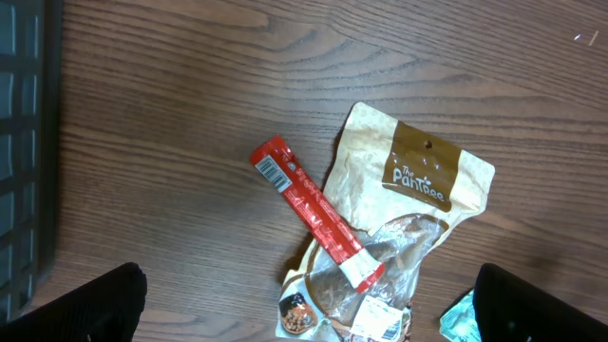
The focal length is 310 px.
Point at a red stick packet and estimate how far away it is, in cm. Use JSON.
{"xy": [273, 160], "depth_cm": 27.0}
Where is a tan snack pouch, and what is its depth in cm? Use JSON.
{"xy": [404, 175], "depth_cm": 26.8}
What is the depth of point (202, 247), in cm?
28.9
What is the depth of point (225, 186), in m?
0.28
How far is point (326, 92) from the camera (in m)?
0.27
